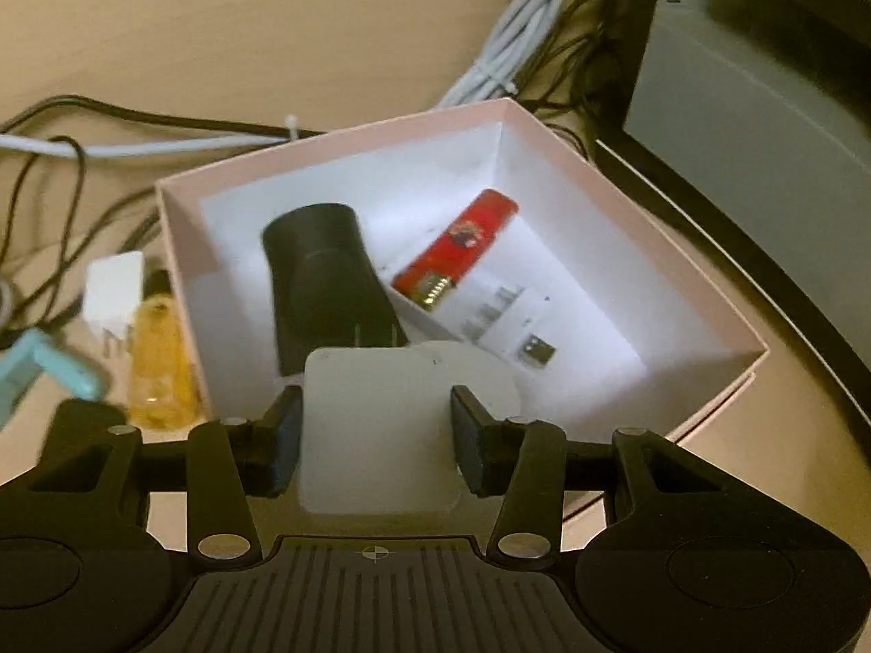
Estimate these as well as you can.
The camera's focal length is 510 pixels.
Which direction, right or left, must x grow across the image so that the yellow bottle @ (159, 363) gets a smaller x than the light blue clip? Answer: left
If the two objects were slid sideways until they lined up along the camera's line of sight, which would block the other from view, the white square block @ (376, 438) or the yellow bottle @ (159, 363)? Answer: the white square block
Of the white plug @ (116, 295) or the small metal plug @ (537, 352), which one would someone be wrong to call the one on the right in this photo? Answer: the white plug
